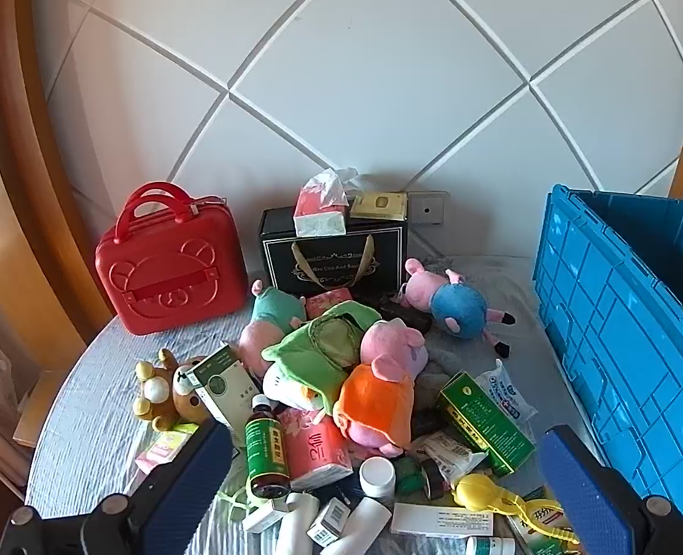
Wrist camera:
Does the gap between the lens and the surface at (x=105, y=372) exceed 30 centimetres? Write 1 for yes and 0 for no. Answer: 1
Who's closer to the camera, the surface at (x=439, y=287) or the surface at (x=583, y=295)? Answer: the surface at (x=583, y=295)
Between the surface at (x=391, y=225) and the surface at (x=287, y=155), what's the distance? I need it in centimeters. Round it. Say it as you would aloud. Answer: twenty-seven centimetres
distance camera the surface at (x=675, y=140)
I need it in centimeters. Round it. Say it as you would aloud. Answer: sixty-three centimetres
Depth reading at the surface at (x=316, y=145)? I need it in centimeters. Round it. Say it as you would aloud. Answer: seventy-four centimetres
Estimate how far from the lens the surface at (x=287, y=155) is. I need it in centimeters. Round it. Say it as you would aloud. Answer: seventy-five centimetres
